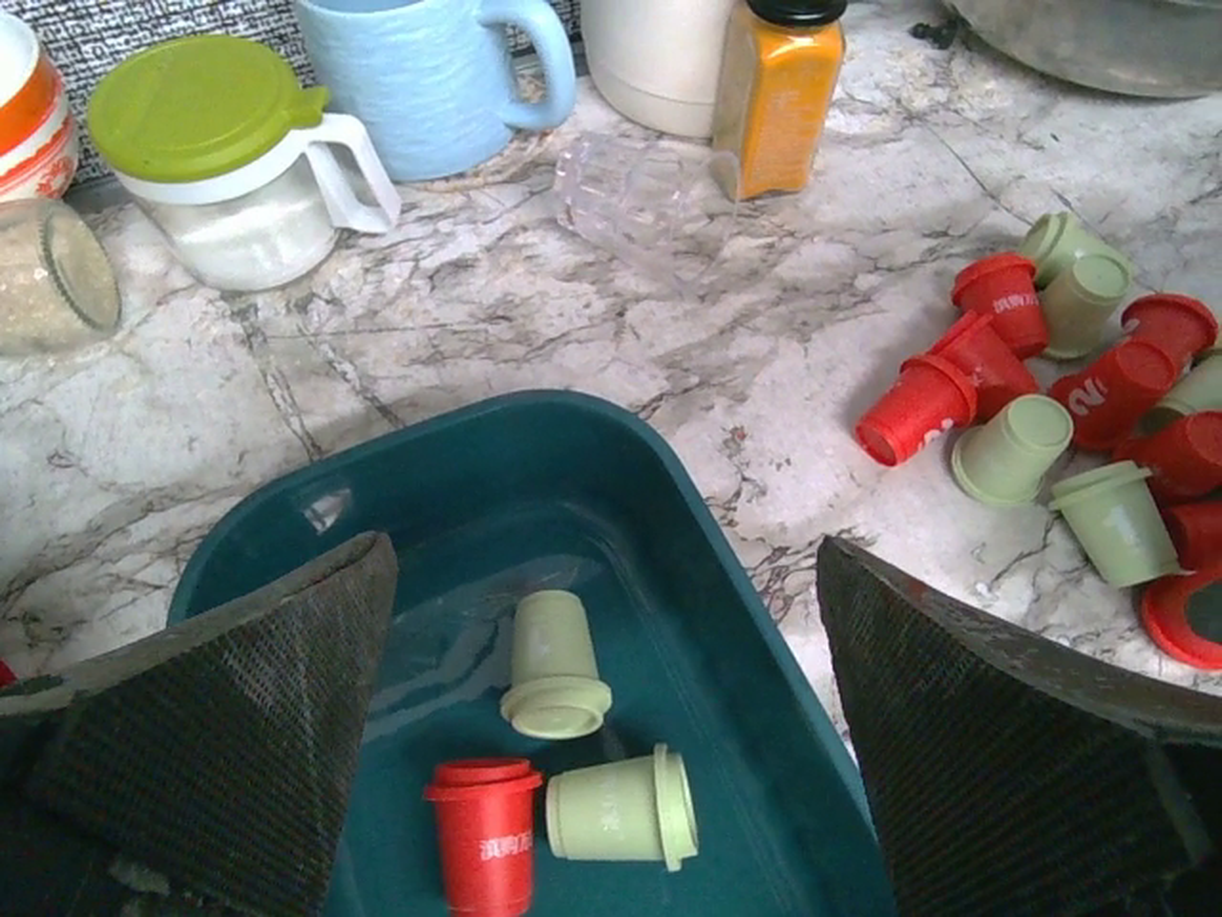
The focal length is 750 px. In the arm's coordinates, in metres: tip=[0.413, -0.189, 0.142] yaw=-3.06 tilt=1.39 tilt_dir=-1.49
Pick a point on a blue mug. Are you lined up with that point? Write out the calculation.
Blue mug: at (430, 77)
Going straight down, the gripper lands at: (586, 675)
Error right in the picture: about -0.075 m
Error up in the picture: about 0.261 m
Picture right, in the arm's axes = (cos(yaw), sin(yaw)) = (cos(-3.06), sin(-3.06)) = (-0.997, -0.082)
Picture up, in the arm's axes = (-sin(yaw), cos(yaw)) = (0.082, -0.997)
Move = error right * picture right + error up * picture up = -0.075 * (-0.997, -0.082) + 0.261 * (0.082, -0.997) = (0.096, -0.254) m
Target = tip + move = (0.413, -0.189) + (0.096, -0.254) = (0.509, -0.443) m
Length of the move = sqrt(0.096^2 + (-0.254)^2) = 0.272 m
Lined up (within 0.02 m)? 0.272 >= 0.02, so no
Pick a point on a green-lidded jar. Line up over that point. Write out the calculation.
Green-lidded jar: at (210, 134)
Going straight down, the gripper lands at: (586, 675)
Error right in the picture: about -0.152 m
Error up in the picture: about 0.199 m
Picture right, in the arm's axes = (cos(yaw), sin(yaw)) = (cos(-3.06), sin(-3.06)) = (-0.997, -0.082)
Picture up, in the arm's axes = (-sin(yaw), cos(yaw)) = (0.082, -0.997)
Move = error right * picture right + error up * picture up = -0.152 * (-0.997, -0.082) + 0.199 * (0.082, -0.997) = (0.168, -0.186) m
Target = tip + move = (0.413, -0.189) + (0.168, -0.186) = (0.581, -0.375) m
Length of the move = sqrt(0.168^2 + (-0.186)^2) = 0.251 m
Lined up already (within 0.02 m)? 0.251 >= 0.02, so no
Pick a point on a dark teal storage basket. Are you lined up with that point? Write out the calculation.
Dark teal storage basket: at (478, 449)
Going straight down, the gripper lands at: (586, 675)
Error right in the picture: about -0.039 m
Error up in the picture: about 0.074 m
Picture right, in the arm's axes = (cos(yaw), sin(yaw)) = (cos(-3.06), sin(-3.06)) = (-0.997, -0.082)
Picture up, in the arm's axes = (-sin(yaw), cos(yaw)) = (0.082, -0.997)
Move = error right * picture right + error up * picture up = -0.039 * (-0.997, -0.082) + 0.074 * (0.082, -0.997) = (0.045, -0.071) m
Target = tip + move = (0.413, -0.189) + (0.045, -0.071) = (0.458, -0.260) m
Length of the move = sqrt(0.045^2 + (-0.071)^2) = 0.084 m
Lined up (within 0.02 m)? 0.084 >= 0.02, so no
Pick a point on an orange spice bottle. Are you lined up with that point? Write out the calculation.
Orange spice bottle: at (779, 96)
Going straight down, the gripper lands at: (586, 675)
Error right in the picture: about 0.084 m
Error up in the picture: about 0.250 m
Picture right, in the arm's axes = (cos(yaw), sin(yaw)) = (cos(-3.06), sin(-3.06)) = (-0.997, -0.082)
Picture up, in the arm's axes = (-sin(yaw), cos(yaw)) = (0.082, -0.997)
Move = error right * picture right + error up * picture up = 0.084 * (-0.997, -0.082) + 0.250 * (0.082, -0.997) = (-0.063, -0.256) m
Target = tip + move = (0.413, -0.189) + (-0.063, -0.256) = (0.350, -0.445) m
Length of the move = sqrt((-0.063)^2 + (-0.256)^2) = 0.264 m
Lined up (within 0.02 m)? 0.264 >= 0.02, so no
